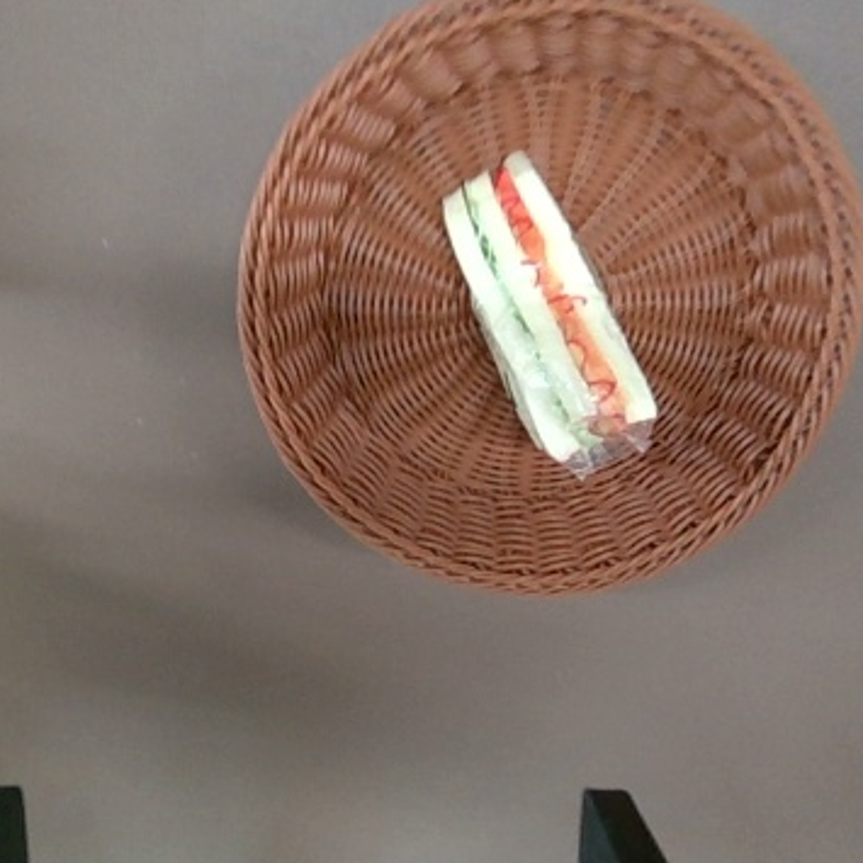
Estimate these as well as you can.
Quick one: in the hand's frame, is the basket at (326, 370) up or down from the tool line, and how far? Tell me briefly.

Moving 6.4 cm up aligns it.

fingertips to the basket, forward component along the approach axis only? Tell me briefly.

35.7 cm from the fingertips.

